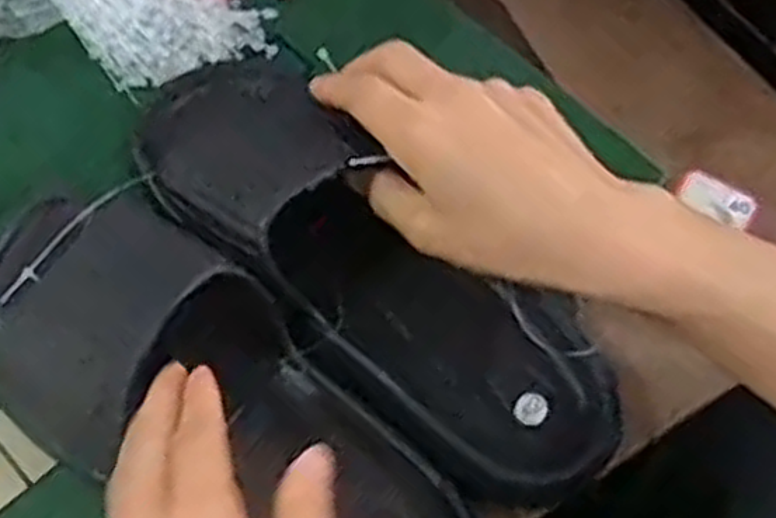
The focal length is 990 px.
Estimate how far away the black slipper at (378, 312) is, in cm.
44.4
